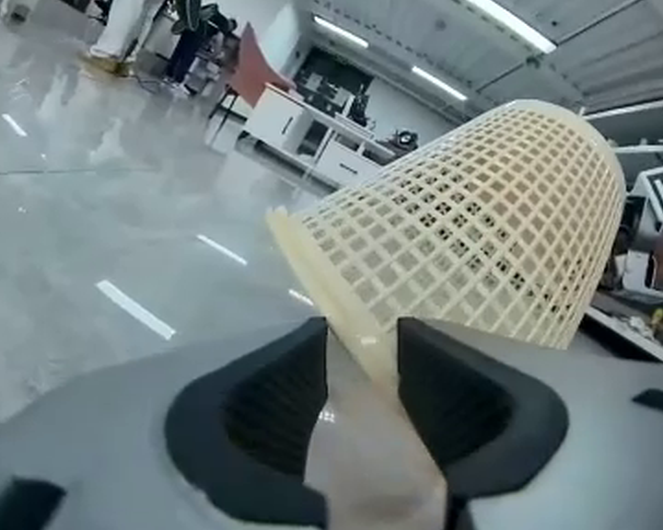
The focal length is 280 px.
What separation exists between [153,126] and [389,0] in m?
4.440

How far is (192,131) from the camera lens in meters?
1.103

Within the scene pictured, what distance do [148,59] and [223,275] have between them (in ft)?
16.893

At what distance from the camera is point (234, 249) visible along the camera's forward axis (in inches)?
16.92

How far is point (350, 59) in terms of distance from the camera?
4.477 metres

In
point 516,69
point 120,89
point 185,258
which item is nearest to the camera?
point 185,258

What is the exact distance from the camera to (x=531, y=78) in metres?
3.006

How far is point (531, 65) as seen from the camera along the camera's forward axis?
2321 millimetres

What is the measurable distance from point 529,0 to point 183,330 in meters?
3.941

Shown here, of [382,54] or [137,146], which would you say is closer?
[137,146]

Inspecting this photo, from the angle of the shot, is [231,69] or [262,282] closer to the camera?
[262,282]

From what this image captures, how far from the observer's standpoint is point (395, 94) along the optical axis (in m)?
4.607

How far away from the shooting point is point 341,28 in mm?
4002

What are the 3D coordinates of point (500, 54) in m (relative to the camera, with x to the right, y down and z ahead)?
(2.558, -3.044, 2.905)

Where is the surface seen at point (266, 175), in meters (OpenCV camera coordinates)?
(-0.280, -0.362, 1.112)

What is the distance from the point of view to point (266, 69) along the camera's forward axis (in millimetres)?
1933

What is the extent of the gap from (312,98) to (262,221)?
5324mm

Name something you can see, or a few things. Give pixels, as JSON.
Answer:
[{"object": "wastebasket", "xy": [481, 232]}]
